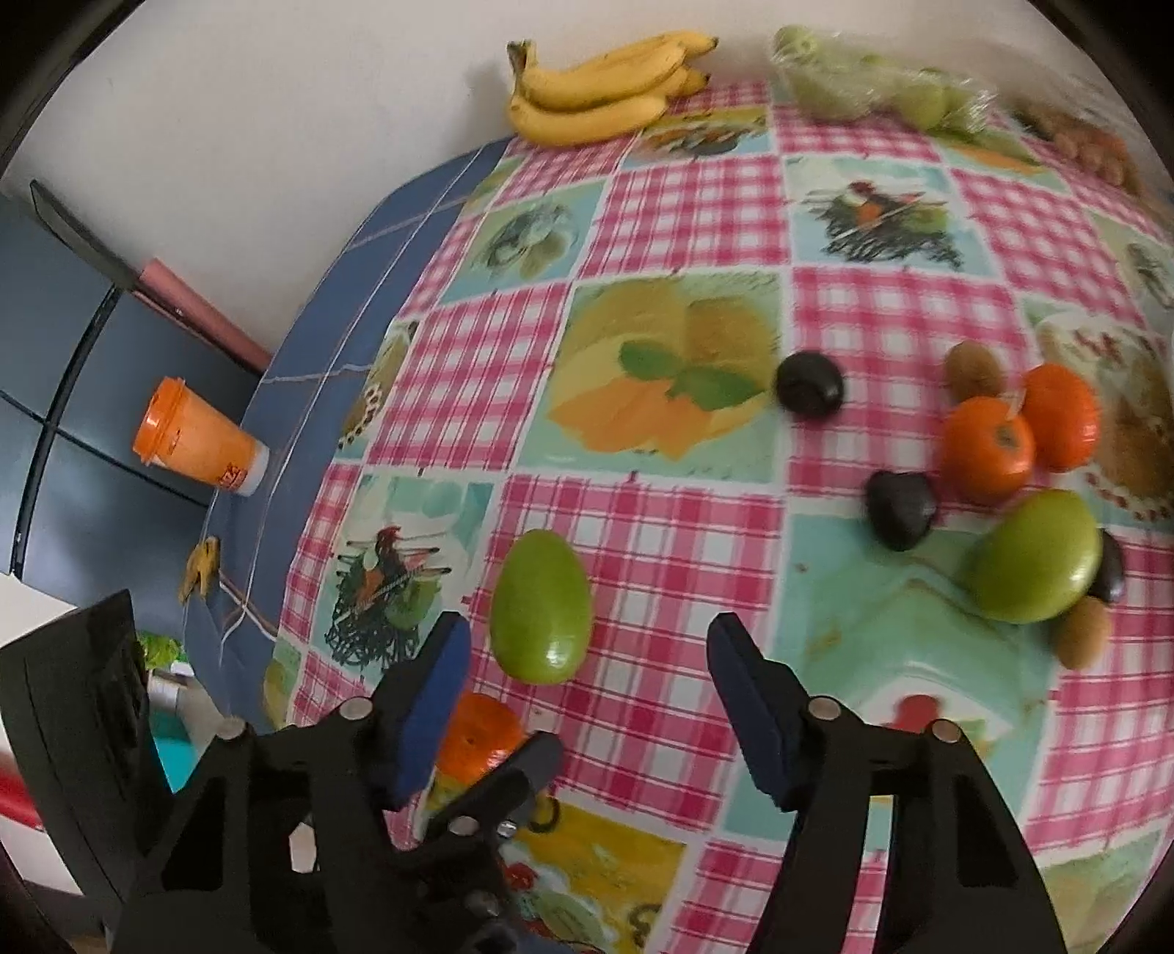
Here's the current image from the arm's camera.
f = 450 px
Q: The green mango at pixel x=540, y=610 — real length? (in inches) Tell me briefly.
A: The longest visible dimension of the green mango at pixel x=540, y=610 is 2.2 inches.
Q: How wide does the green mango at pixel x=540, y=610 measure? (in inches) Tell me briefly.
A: The width of the green mango at pixel x=540, y=610 is 1.4 inches.
